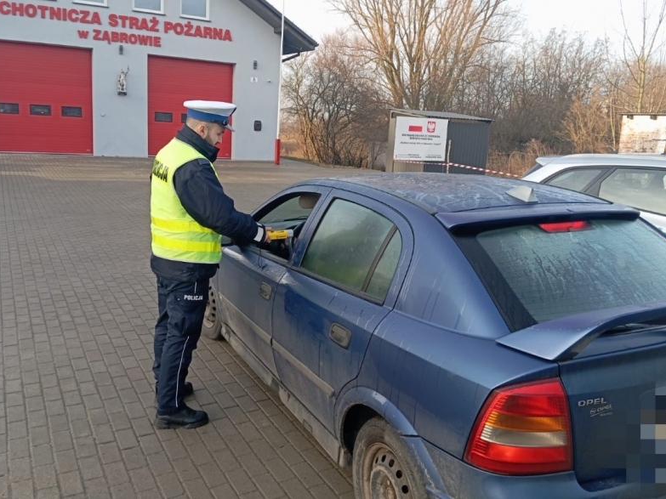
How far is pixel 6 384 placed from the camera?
4.37 meters

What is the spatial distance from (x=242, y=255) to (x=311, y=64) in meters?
28.4

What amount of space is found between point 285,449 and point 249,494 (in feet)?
1.62

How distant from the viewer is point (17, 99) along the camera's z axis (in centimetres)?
2248

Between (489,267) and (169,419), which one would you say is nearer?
(489,267)

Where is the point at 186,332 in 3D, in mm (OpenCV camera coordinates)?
(-908, 517, 3773)

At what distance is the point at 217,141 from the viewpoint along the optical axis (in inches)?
151

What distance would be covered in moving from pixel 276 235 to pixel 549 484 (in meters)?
2.25

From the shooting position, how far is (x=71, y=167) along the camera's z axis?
2011 cm

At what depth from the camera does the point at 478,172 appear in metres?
17.7

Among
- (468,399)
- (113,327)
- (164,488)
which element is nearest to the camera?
(468,399)

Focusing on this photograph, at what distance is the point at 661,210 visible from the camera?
536 cm

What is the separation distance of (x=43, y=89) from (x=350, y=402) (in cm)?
2367

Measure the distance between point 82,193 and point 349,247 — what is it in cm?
1329

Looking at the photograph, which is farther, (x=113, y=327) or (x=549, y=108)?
(x=549, y=108)

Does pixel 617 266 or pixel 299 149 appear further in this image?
pixel 299 149

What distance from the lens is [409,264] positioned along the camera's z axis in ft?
8.76

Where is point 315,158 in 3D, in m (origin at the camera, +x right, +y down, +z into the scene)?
(-0.90, -4.80, 32.03)

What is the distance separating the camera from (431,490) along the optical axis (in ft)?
7.53

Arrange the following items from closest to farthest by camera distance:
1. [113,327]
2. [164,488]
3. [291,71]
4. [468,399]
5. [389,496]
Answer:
[468,399] → [389,496] → [164,488] → [113,327] → [291,71]

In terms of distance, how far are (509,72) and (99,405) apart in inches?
1345

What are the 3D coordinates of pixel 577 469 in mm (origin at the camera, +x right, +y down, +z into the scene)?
(848, 765, 2106)

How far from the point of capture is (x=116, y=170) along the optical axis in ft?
66.2
